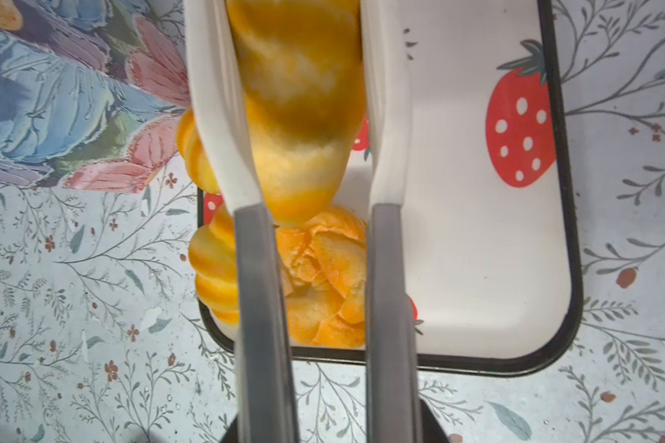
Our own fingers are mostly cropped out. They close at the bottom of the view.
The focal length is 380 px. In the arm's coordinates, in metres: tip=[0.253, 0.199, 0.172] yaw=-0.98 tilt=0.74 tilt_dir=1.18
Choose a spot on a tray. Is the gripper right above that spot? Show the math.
Tray: at (490, 232)
Going straight down, the gripper lands at: (446, 321)
Gap right in the picture ≈ 0.028 m
Gap up in the picture ≈ 0.051 m
Picture right, in the arm's axes = (cos(yaw), sin(yaw)) = (cos(-0.98), sin(-0.98)) = (0.557, -0.830)
Picture up, in the arm's axes = (-sin(yaw), cos(yaw)) = (0.830, 0.557)
Move = gap right · picture right + gap up · picture up = 0.028 · (0.557, -0.830) + 0.051 · (0.830, 0.557) = (0.058, 0.005) m
Goal = tip + move = (0.253, 0.199) + (0.058, 0.005) = (0.311, 0.204) m
Distance to move = √(0.058² + 0.005²) = 0.058 m
Lined up (within 0.02 m)? 0.058 ≥ 0.02, so no
